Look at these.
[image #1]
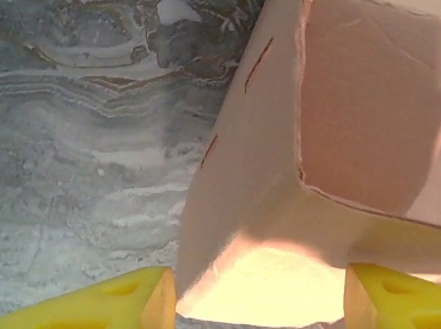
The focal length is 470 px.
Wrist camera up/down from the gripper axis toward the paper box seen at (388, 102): Up.
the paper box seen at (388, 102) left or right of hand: Right.
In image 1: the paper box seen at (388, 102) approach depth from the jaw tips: 2.2 cm.
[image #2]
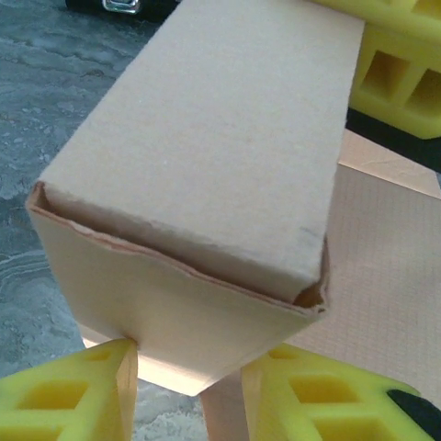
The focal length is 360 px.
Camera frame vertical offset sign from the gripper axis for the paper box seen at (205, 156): Up.
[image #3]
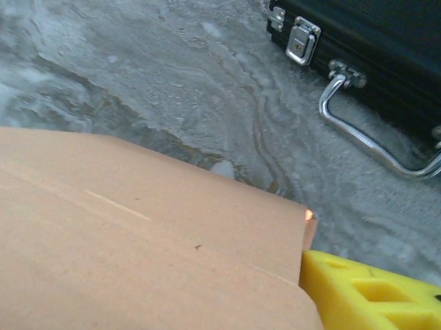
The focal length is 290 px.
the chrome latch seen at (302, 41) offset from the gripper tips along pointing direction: 20.1 cm.
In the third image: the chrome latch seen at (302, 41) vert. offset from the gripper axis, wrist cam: Up by 5.9 cm.
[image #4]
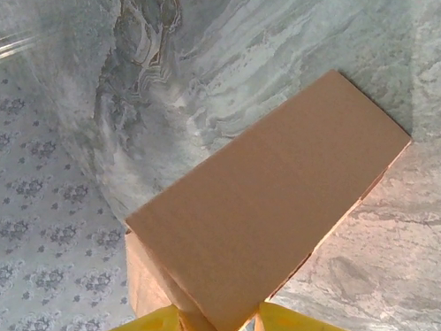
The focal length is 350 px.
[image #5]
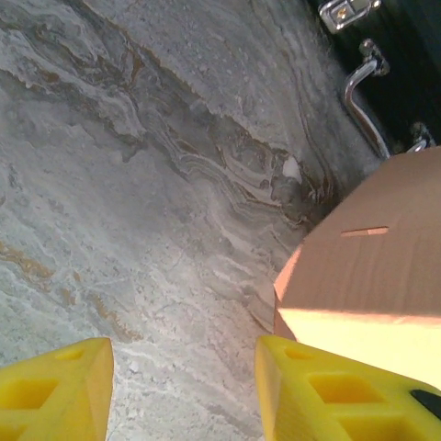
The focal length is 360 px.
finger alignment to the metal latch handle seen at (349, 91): Right by 14.1 cm and up by 4.0 cm.
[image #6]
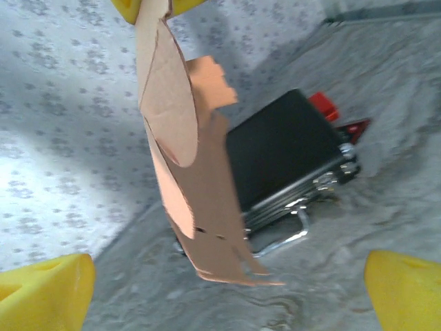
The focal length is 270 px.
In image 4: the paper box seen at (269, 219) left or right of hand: Right.
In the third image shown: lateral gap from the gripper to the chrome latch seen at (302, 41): Right by 8.2 cm.
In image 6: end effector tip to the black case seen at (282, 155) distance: 32.6 cm.
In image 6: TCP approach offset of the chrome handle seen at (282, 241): 23.0 cm.
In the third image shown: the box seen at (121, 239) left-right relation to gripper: Left.
